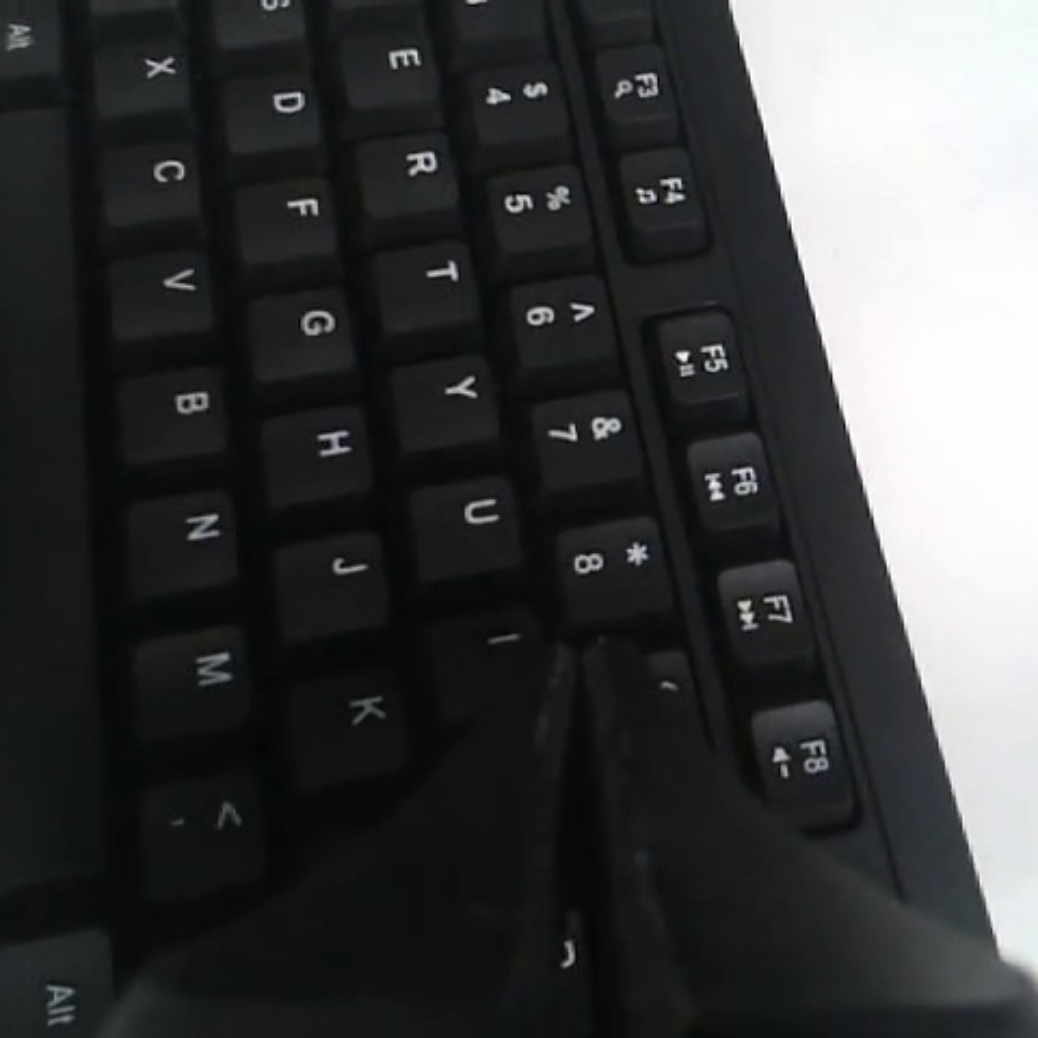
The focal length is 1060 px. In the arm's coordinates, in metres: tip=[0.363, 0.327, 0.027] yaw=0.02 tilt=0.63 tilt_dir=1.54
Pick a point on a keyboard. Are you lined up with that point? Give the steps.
Keyboard: pixel (388, 366)
Going straight down, the gripper lands at: (566, 774)
Gap right in the image ≈ -0.027 m
Gap up in the image ≈ 0.058 m
Image right, in the arm's axes = (cos(yaw), sin(yaw)) = (cos(0.02), sin(0.02)) = (1.000, 0.020)
Image up, in the arm's axes = (-sin(yaw), cos(yaw)) = (-0.020, 1.000)
Move = gap right · image right + gap up · image up = -0.027 · (1.000, 0.020) + 0.058 · (-0.020, 1.000) = (-0.028, 0.057) m
New position = tip + move = (0.363, 0.327) + (-0.028, 0.057) = (0.335, 0.384) m
Length of the move = √((-0.028)² + 0.057²) = 0.064 m
Lined up (within 0.02 m)? 0.064 ≥ 0.02, so no
